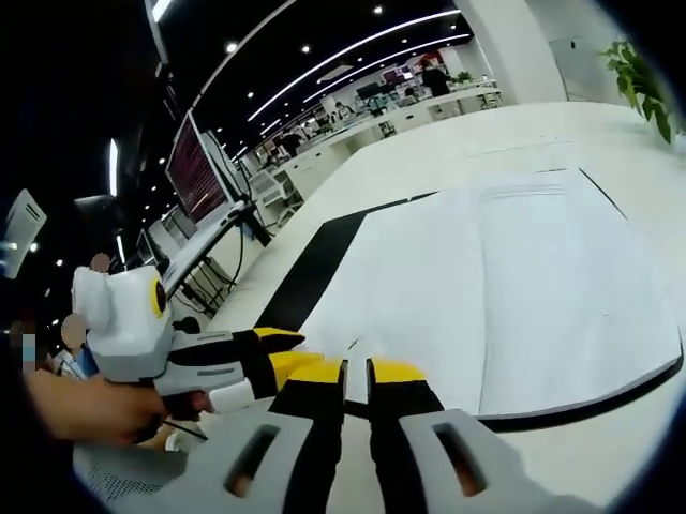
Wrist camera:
Operator: Which is further into the scene, the spot at pixel column 450, row 403 or the spot at pixel column 296, row 359?
Robot: Probably the spot at pixel column 296, row 359.
Operator: is the spot at pixel column 198, row 270 closer than 130 inches to the camera
Reply YES or NO.
Robot: YES
Operator: Range to the spot at pixel column 169, row 322?
Robot: Close to 5.3 inches.
Operator: Please give distance of the spot at pixel column 501, row 235 from the spot at pixel column 169, row 322.
Robot: Close to 12.1 inches.
Operator: I'm trying to figure out if the spot at pixel column 501, row 235 or the spot at pixel column 495, row 206 is closer to the camera. Which?
Robot: The spot at pixel column 501, row 235.
Operator: Could you tell me how far apart the spot at pixel column 198, row 270 and the spot at pixel column 296, row 359 really are?
Robot: roughly 72.8 inches
Operator: Work out how far the spot at pixel column 539, row 228 is from the camera's viewpoint.
Robot: Close to 6.4 inches.
Operator: How far is the spot at pixel column 450, row 403 to the spot at pixel column 539, row 228?
Robot: ~7.1 inches
